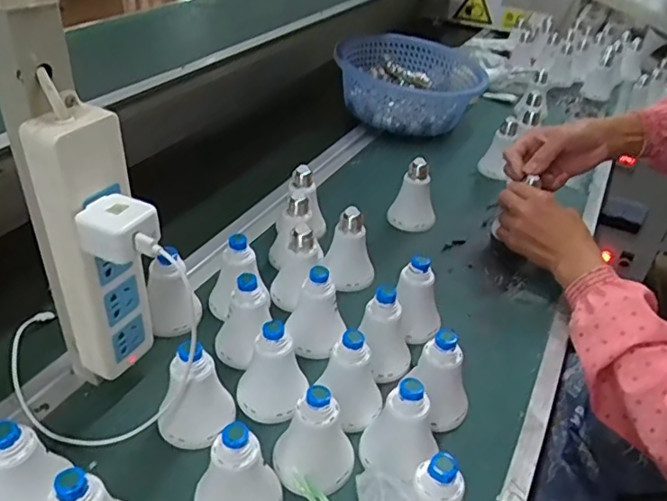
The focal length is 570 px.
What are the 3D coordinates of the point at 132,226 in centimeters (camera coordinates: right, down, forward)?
(-13.2, -1.6, 37.2)

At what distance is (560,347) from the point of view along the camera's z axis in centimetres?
62.2

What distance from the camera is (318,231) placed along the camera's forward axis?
747mm

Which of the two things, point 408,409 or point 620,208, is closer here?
point 408,409

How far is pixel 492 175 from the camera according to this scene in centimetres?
92.4

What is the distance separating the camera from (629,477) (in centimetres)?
61.3

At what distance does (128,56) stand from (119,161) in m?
1.522

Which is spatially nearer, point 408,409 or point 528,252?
point 408,409

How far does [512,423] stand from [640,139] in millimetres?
451

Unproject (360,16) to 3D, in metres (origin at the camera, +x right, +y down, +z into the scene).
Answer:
(0.068, -0.602, 1.457)

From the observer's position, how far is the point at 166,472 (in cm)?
45.1

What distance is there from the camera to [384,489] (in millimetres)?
393

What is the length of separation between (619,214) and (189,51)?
4.692ft

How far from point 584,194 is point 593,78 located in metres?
0.527

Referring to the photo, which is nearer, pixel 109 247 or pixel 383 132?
pixel 109 247

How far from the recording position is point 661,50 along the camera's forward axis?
1438 mm

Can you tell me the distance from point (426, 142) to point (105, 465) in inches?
30.67

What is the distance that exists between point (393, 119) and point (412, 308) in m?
0.521

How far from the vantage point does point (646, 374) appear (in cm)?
52.1

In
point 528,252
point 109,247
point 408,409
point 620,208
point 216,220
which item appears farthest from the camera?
point 620,208

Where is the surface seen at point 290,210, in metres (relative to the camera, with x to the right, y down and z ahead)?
(-0.050, -0.047, 0.659)

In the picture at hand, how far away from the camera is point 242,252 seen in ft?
1.911

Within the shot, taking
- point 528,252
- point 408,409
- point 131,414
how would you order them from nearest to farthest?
point 408,409
point 131,414
point 528,252
